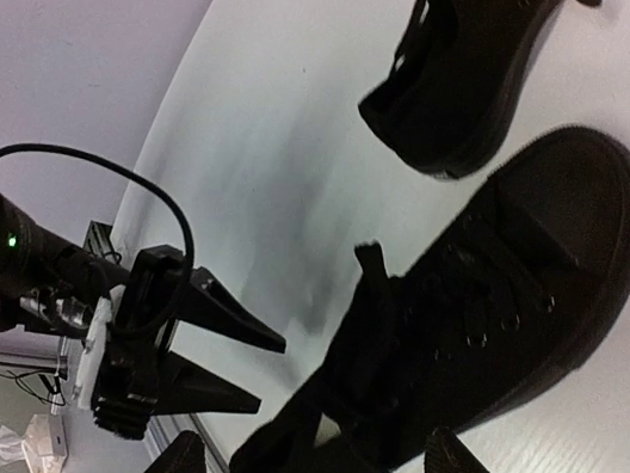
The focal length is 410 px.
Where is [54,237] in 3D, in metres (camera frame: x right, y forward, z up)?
(-0.164, 0.223, 0.000)

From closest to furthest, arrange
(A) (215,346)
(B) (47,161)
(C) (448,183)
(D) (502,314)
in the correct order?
1. (D) (502,314)
2. (C) (448,183)
3. (A) (215,346)
4. (B) (47,161)

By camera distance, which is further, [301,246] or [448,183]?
[301,246]

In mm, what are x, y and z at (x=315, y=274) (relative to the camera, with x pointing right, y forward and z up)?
(0, 289, -26)

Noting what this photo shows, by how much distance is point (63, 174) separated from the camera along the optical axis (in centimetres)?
57.8

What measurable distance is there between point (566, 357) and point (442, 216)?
0.11 metres

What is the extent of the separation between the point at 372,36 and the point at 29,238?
0.28m

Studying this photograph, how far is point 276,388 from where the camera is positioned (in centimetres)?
29.2

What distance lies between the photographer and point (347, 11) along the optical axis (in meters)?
0.33

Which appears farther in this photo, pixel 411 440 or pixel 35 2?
pixel 35 2

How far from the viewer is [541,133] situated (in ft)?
0.63

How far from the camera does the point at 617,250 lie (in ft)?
0.41

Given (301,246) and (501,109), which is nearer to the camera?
(501,109)

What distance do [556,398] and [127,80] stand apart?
25.95 inches

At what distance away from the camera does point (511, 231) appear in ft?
0.50

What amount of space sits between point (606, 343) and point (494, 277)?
69 mm

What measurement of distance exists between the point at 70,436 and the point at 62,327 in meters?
0.61

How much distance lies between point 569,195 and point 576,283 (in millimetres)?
34

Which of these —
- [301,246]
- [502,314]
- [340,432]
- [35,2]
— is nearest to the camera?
[502,314]

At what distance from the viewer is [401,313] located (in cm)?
18.0

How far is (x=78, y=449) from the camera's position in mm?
591

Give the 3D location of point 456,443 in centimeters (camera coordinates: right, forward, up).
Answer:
(3.1, 8.0, -4.6)

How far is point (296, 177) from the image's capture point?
326mm
